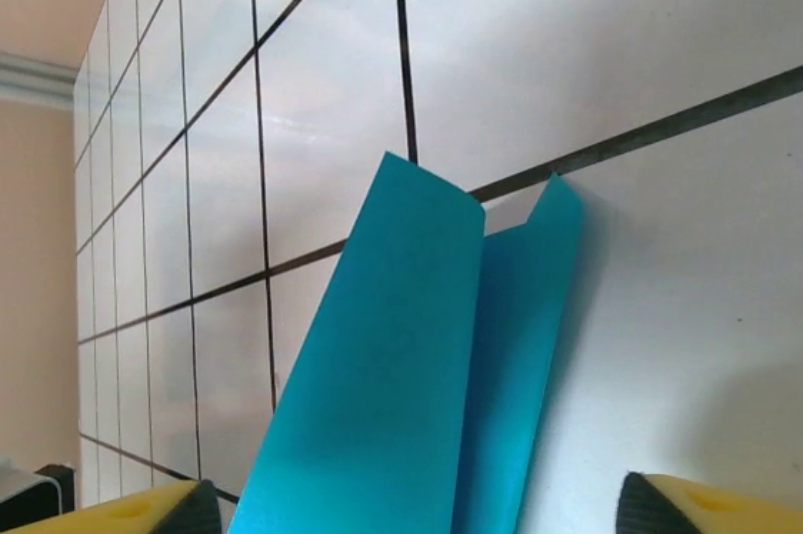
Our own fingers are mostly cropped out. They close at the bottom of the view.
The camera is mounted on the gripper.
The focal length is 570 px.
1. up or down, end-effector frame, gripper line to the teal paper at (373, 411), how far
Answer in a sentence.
You need 0.9 cm up.
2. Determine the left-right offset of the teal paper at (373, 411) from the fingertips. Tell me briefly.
0.8 cm left, more or less.
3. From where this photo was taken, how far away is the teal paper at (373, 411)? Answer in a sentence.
The depth is 10.2 cm.
